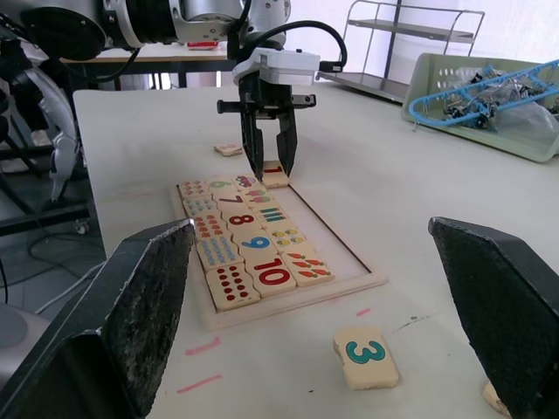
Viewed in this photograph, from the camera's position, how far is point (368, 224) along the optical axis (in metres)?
0.305

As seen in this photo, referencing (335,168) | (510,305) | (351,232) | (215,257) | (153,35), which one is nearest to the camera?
(510,305)

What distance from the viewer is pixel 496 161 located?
1.489ft

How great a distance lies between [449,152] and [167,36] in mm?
394

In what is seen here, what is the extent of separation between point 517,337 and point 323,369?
5.11 inches

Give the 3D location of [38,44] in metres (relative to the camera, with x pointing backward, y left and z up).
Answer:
(-0.314, 0.227, 0.156)

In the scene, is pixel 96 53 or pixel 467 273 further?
pixel 96 53

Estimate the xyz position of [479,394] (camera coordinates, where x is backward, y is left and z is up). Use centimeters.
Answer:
(-17.0, -10.1, -9.3)

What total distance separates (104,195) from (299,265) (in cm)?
21.3

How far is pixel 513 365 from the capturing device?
0.068 metres

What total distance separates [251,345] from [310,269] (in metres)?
0.073

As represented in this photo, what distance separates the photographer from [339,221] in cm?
30.6

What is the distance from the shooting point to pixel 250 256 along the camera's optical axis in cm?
25.2

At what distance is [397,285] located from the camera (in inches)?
9.36

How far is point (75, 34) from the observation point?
0.312m

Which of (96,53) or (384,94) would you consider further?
(384,94)

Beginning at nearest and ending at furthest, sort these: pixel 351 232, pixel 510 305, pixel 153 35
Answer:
pixel 510 305, pixel 351 232, pixel 153 35

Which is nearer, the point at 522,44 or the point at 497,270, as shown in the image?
the point at 497,270

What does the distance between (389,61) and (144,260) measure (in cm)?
110.8

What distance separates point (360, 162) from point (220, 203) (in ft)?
0.654

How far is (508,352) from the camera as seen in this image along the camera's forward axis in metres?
0.069

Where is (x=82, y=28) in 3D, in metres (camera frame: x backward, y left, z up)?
(-0.309, 0.182, 0.169)

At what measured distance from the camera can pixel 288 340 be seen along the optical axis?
193 mm
